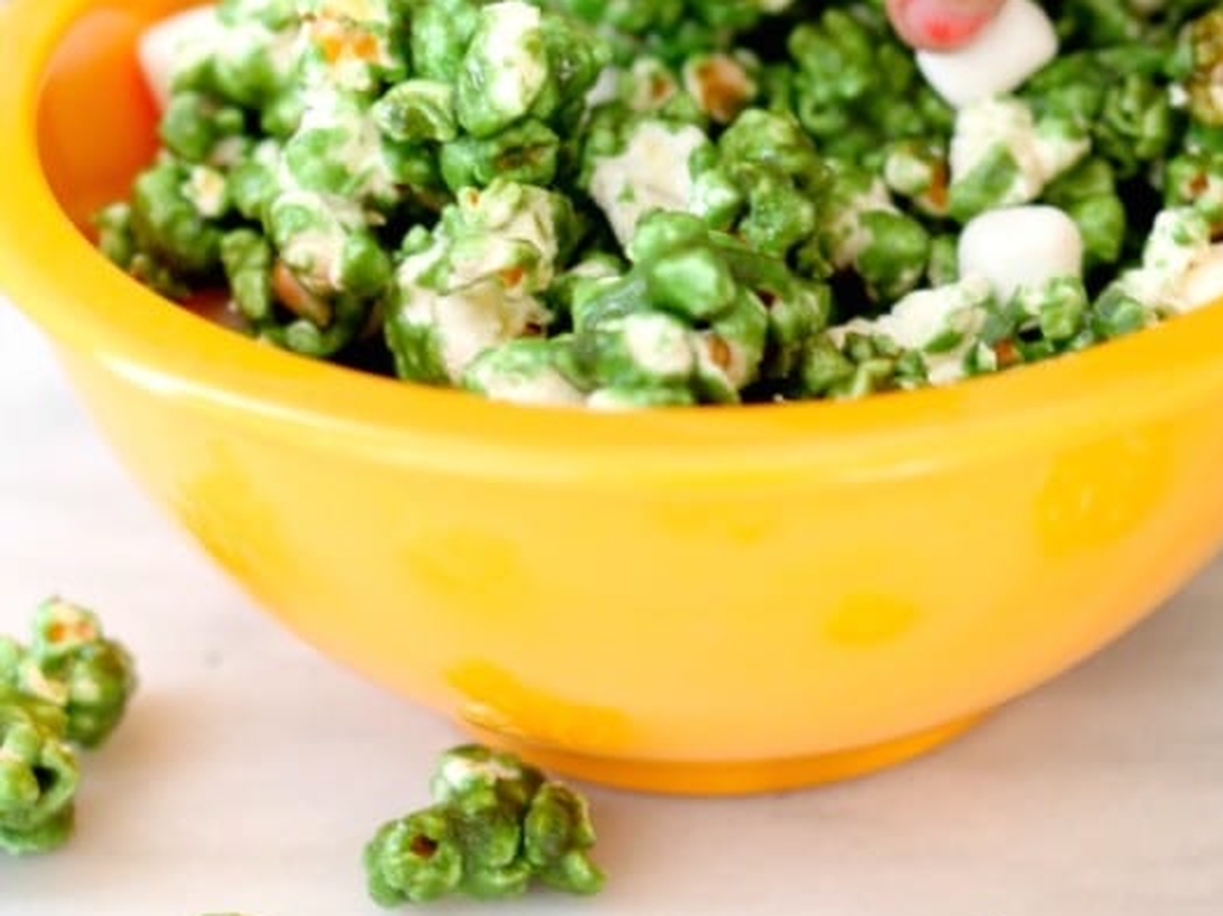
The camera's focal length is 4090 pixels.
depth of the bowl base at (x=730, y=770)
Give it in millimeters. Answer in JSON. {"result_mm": 485}
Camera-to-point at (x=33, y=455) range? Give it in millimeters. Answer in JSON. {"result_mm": 558}
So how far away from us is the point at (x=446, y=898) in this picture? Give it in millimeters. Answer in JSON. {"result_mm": 472}
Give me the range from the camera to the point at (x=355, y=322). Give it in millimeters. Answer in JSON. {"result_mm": 483}
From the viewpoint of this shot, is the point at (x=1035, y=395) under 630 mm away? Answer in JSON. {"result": true}
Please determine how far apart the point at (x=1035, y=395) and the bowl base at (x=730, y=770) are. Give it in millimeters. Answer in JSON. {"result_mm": 76}
